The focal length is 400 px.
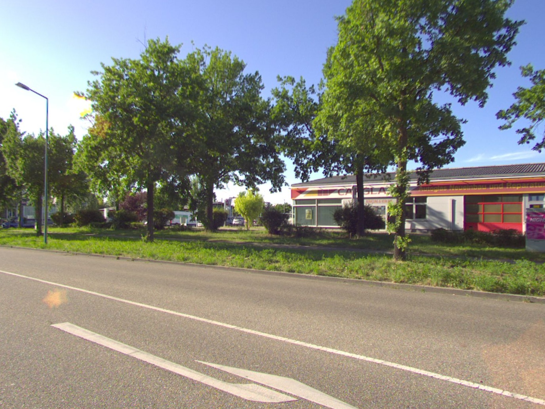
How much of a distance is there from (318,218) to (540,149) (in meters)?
21.5

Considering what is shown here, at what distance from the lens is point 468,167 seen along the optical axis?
118 feet

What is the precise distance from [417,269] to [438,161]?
36.1 feet

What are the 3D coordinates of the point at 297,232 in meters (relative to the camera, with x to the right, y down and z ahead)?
(1.51, 1.69, 24.62)

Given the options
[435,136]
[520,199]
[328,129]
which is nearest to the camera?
[328,129]

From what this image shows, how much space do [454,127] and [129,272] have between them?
414 inches

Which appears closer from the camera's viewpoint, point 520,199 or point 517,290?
point 517,290

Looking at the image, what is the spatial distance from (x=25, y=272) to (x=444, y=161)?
18.3m

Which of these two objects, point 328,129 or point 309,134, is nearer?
point 328,129

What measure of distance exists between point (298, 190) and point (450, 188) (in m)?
12.9

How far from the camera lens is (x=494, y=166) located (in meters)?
35.0

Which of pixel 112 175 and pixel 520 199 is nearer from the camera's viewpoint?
pixel 112 175

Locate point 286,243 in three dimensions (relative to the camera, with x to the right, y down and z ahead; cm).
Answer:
(72, 207, 2143)

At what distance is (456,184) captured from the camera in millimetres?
29448

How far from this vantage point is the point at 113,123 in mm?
16541

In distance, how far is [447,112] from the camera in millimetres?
11881

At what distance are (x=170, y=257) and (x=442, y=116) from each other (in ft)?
34.1

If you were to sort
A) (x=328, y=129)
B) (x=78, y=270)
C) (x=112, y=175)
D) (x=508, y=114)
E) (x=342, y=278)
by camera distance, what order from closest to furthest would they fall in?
(x=342, y=278) → (x=78, y=270) → (x=328, y=129) → (x=508, y=114) → (x=112, y=175)

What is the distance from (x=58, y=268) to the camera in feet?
41.2

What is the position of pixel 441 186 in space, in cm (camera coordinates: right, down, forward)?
(1241, -129, 3001)

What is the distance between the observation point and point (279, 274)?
11.8 meters

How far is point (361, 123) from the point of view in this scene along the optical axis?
46.3 feet

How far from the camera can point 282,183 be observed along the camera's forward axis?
30.1 metres
